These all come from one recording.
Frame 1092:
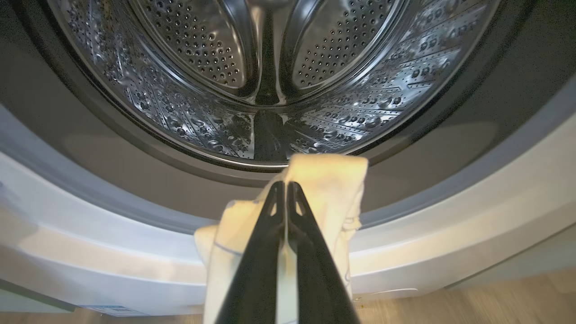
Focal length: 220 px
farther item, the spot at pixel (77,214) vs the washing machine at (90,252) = The washing machine at (90,252).
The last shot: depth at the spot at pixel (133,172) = 17 centimeters.
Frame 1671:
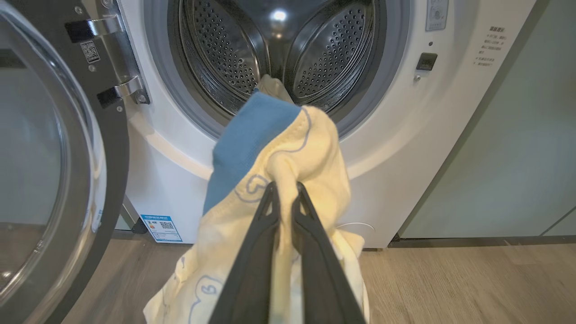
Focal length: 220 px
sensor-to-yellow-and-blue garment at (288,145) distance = 10 centimeters.
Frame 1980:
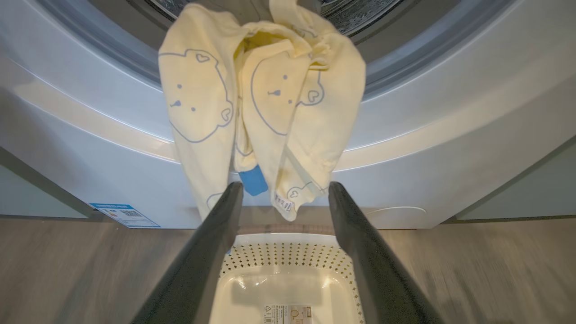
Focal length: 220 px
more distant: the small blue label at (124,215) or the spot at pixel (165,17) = The small blue label at (124,215).
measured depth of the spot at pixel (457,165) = 24 centimeters.
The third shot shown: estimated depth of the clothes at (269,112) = 17 centimeters.
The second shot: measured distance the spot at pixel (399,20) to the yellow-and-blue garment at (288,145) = 26 centimeters.
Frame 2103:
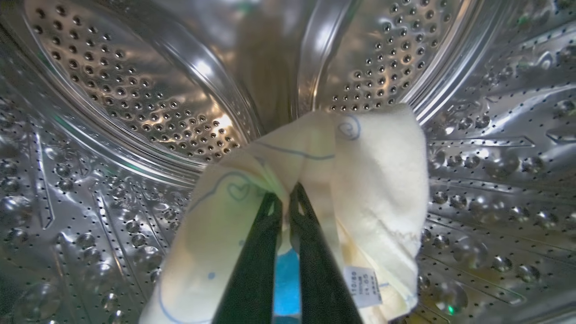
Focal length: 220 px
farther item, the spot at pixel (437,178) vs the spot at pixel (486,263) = The spot at pixel (437,178).
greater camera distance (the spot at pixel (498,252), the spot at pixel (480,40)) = The spot at pixel (480,40).
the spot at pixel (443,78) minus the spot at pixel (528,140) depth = 6 centimeters.
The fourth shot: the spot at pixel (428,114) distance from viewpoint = 23 centimeters.
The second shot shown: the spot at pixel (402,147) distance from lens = 36 centimeters.
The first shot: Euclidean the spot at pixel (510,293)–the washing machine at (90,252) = 81 centimeters.
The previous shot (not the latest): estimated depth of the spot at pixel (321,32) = 17 centimeters.
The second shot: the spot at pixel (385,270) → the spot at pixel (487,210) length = 27 centimeters.
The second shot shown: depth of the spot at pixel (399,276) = 55 centimeters.
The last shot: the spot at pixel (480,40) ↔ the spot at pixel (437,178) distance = 14 centimeters.
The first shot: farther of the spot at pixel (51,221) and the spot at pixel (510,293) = The spot at pixel (510,293).
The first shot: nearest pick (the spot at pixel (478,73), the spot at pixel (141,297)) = The spot at pixel (478,73).
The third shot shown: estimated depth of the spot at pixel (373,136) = 22 centimeters.
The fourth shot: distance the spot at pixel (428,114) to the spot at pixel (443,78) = 4 centimeters.
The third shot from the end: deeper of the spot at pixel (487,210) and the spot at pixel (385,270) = The spot at pixel (385,270).
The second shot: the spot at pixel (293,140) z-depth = 10 centimeters.
